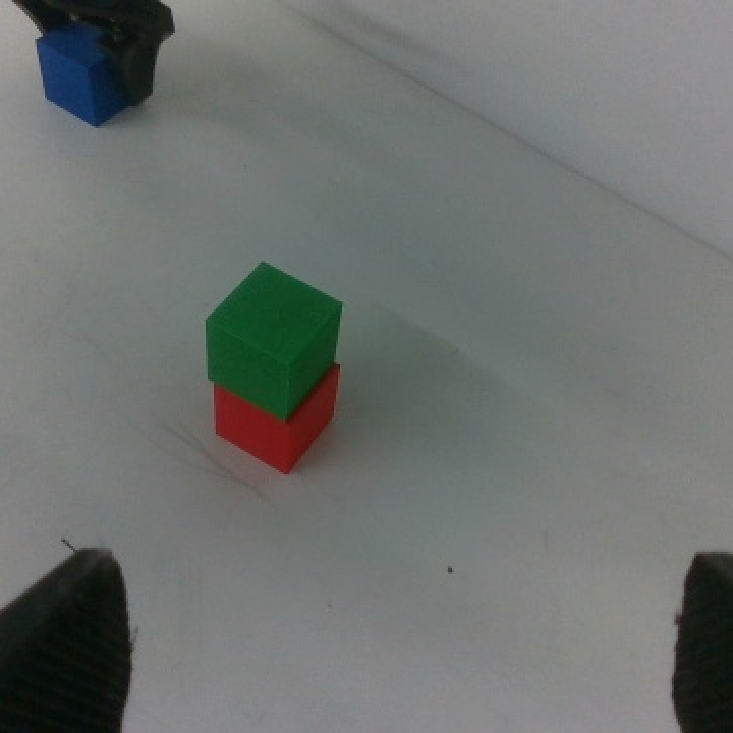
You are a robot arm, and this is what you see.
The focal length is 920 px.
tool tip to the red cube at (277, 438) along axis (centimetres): 35.0
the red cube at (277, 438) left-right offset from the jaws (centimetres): 4.8 left
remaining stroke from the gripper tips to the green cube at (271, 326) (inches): 12.9
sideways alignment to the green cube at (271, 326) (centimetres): 4.8 left
